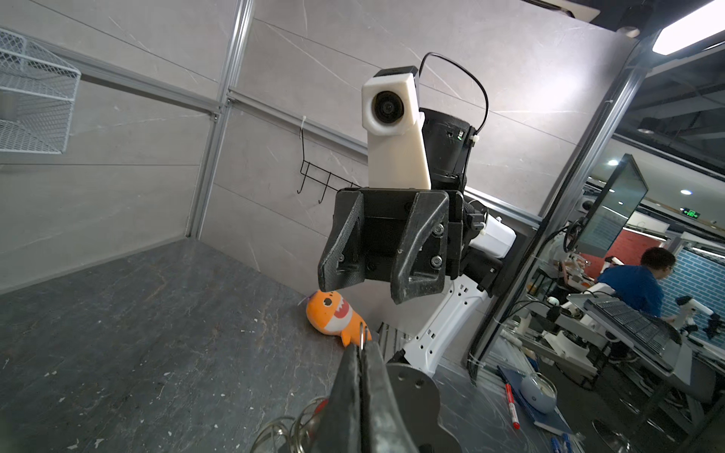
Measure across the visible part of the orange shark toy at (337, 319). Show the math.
Physical span ≈ 9.5 cm
Edges: (323, 333), (351, 308)
Span in the image = sqrt((351 - 323)^2 + (333 - 308)^2) = 38 px
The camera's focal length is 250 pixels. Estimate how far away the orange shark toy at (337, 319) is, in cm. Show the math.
Distance from the camera = focal length * physical span / span in the image = 250 * 9.5 / 38 = 62.5 cm
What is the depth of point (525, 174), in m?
0.700
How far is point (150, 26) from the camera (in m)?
0.561
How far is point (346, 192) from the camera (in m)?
0.188
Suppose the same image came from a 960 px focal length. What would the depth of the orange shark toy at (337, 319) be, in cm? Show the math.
Distance from the camera = focal length * physical span / span in the image = 960 * 9.5 / 38 = 240.0 cm
